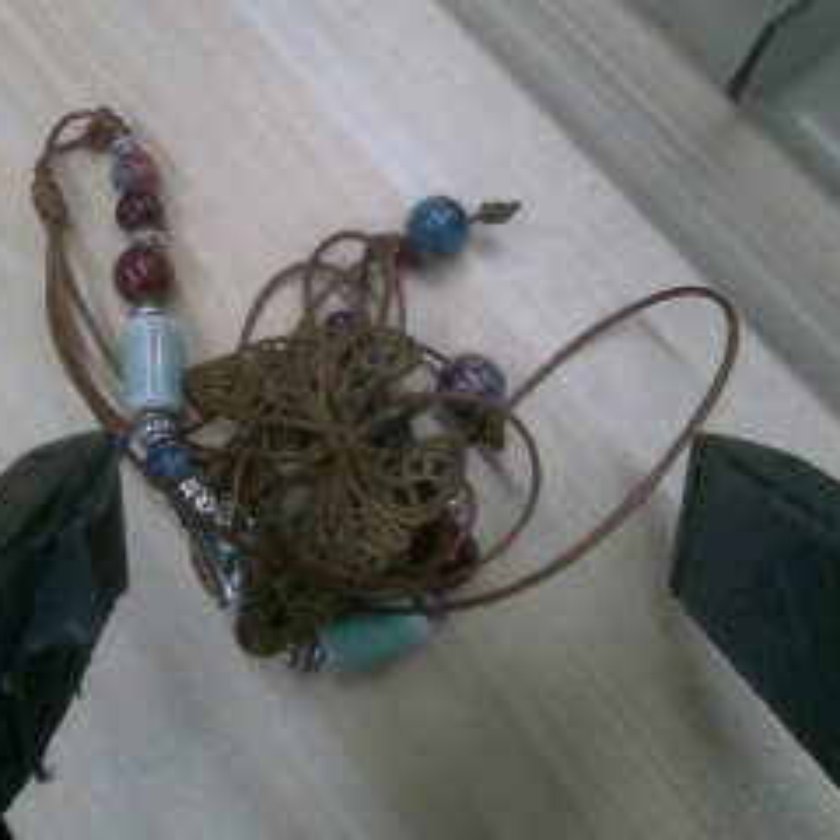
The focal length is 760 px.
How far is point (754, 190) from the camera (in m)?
0.116
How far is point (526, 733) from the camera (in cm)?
10.8
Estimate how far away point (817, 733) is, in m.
0.071
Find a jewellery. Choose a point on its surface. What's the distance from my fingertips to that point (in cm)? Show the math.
Where the fingertips would meet: pixel (388, 464), depth ~ 11.2 cm
Jewellery: pixel (295, 453), depth ~ 11.0 cm
Ahead = object depth - fingertip depth = 11.0 - 11.2 = -0.2 cm
Right of the fingertips ~ -1.3 cm
Down from the fingertips ~ -0.2 cm
Straight-line distance = sqrt(ahead**2 + right**2 + down**2) = sqrt((-0.2)**2 + (-1.3)**2 + (-0.2)**2) = 1.3 cm
